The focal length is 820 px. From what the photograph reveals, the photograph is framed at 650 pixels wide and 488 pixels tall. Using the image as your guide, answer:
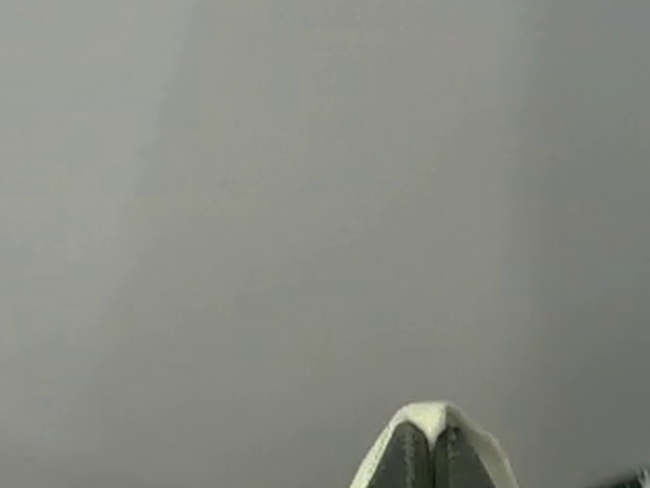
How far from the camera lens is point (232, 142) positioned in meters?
0.671

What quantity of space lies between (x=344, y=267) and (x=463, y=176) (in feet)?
0.433

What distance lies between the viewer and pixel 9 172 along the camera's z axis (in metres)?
0.694

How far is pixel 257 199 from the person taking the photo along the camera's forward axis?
0.693 meters

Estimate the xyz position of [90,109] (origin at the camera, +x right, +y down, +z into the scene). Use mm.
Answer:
(-175, -100, 665)

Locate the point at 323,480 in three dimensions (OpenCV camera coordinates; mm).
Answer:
(-1, 249, 847)

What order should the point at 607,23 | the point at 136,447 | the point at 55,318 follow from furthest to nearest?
the point at 136,447 → the point at 55,318 → the point at 607,23

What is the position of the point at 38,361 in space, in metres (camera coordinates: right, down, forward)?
(-0.261, 0.110, 0.785)

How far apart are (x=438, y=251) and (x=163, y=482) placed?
1.276ft

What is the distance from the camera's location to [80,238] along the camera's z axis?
0.719m

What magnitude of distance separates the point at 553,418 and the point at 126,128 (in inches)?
18.81

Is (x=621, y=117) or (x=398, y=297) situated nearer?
(x=621, y=117)

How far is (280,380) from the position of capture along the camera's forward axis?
784mm

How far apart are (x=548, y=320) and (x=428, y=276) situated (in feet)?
0.405

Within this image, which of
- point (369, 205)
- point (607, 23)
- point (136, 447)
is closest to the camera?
point (607, 23)

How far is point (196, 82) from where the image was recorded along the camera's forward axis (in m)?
0.650

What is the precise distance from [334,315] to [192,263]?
131 mm

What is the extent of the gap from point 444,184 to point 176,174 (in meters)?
0.217

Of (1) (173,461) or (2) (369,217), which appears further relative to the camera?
(1) (173,461)

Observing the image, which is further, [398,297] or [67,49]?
[398,297]

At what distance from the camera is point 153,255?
72.3cm

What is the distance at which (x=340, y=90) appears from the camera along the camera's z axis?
0.647 metres

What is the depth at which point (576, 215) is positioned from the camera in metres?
0.684
